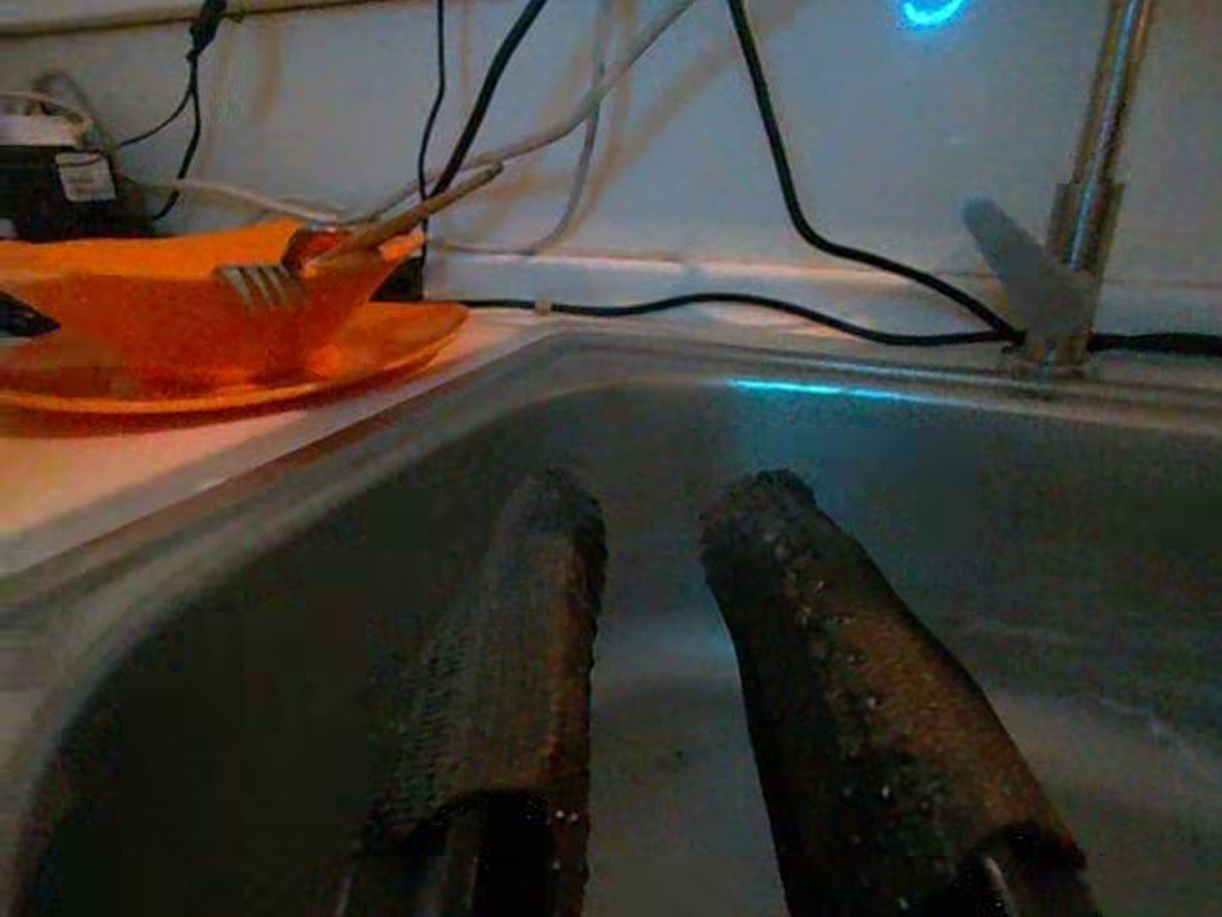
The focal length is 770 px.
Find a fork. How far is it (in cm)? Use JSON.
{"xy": [264, 287], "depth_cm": 28.7}
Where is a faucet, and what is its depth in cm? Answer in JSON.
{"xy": [1054, 277], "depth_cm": 32.5}
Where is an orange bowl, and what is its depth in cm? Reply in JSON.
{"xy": [149, 300], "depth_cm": 30.2}
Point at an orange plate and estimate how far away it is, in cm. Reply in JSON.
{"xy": [401, 335], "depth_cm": 39.6}
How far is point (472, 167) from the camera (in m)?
0.483
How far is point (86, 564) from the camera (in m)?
0.204
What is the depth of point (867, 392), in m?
0.368
